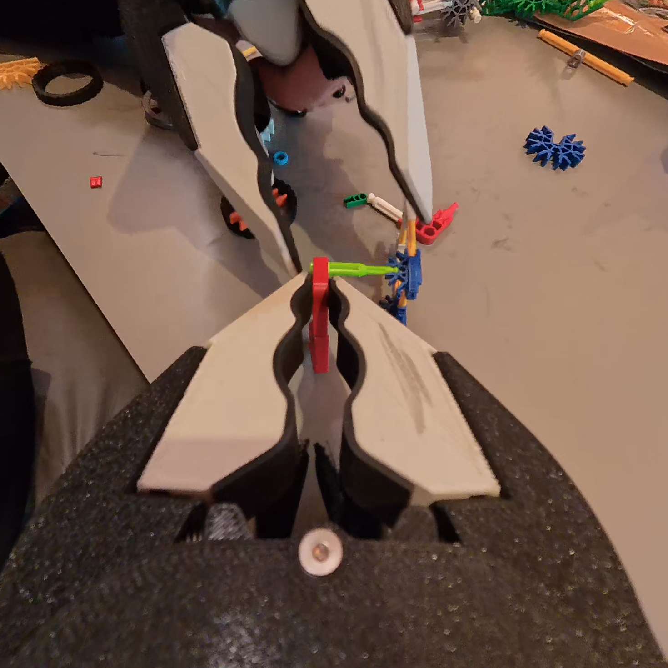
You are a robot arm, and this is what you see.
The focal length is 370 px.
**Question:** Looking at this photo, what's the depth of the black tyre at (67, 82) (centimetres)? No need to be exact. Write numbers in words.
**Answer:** Twenty-six centimetres

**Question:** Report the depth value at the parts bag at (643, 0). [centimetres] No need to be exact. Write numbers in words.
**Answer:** Thirty-three centimetres

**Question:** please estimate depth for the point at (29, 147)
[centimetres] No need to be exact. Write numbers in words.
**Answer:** Twenty-three centimetres

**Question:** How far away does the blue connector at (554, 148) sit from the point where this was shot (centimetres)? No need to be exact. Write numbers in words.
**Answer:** Twenty-four centimetres

